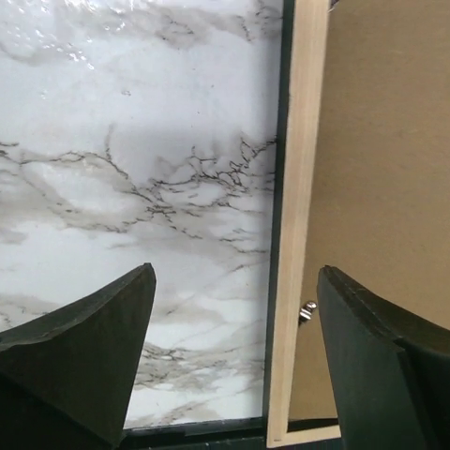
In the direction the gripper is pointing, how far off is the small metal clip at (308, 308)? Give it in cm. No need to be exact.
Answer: ~3 cm
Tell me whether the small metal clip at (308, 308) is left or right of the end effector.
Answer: right
